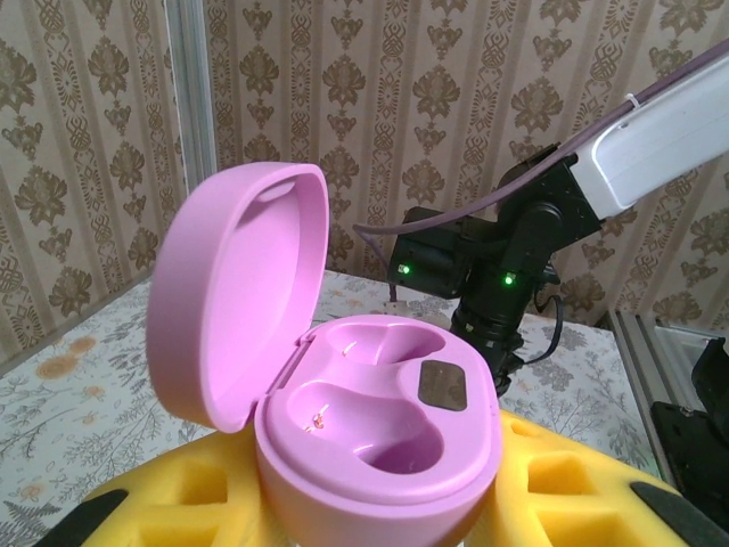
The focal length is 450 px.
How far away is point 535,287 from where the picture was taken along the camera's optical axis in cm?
37.2

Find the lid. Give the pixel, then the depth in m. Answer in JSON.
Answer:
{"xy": [234, 285], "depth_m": 0.078}

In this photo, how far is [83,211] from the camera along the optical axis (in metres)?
0.60

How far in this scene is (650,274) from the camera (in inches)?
26.18

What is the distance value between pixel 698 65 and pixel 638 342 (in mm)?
461

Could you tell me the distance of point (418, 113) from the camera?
2.155 feet

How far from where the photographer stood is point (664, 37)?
53.6 centimetres

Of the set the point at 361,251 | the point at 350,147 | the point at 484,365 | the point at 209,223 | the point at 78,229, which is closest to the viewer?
the point at 209,223

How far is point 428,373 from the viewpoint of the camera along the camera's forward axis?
0.08 m

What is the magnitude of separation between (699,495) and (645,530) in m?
0.49

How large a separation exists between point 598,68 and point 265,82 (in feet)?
1.58

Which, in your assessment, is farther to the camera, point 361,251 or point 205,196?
point 361,251

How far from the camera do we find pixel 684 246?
634mm

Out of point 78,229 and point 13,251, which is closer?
point 13,251

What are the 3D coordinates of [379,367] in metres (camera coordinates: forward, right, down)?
(0.084, 0.002, 0.018)

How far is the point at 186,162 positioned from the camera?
2.538 ft

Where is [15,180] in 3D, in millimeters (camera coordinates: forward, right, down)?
(501, -403, -107)

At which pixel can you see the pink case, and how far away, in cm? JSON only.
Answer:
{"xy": [376, 439], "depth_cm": 7.2}
